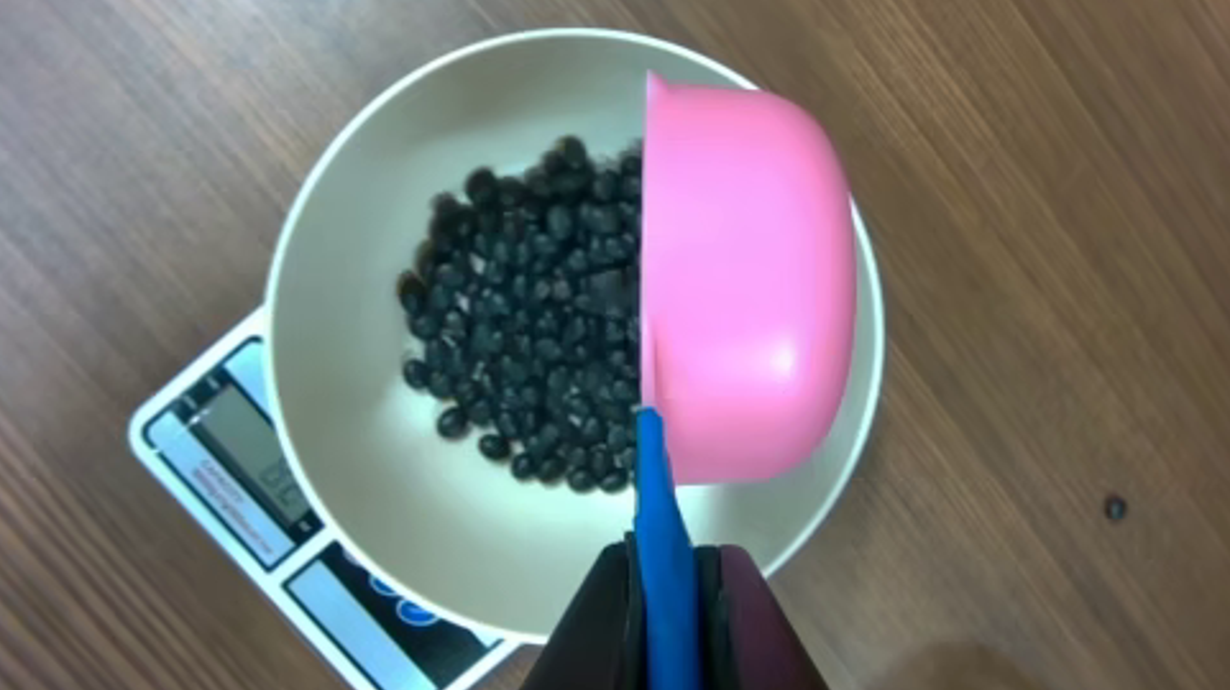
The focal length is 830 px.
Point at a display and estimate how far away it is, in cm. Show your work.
Pixel: (236, 425)
Endpoints: (214, 400), (308, 511)
Apparent size = sqrt((308 - 214)^2 + (511 - 400)^2) = 145 px
Physical size: about 5.1 cm
Distance = focal length * physical size / apparent size = 830 * 5.1 / 145 = 29.2 cm
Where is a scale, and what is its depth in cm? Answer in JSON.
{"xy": [407, 655], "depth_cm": 29.9}
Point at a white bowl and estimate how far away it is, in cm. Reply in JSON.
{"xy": [487, 543], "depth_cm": 25.5}
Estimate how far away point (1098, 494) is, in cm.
36.2
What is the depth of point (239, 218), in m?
0.308
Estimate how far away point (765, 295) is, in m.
0.121
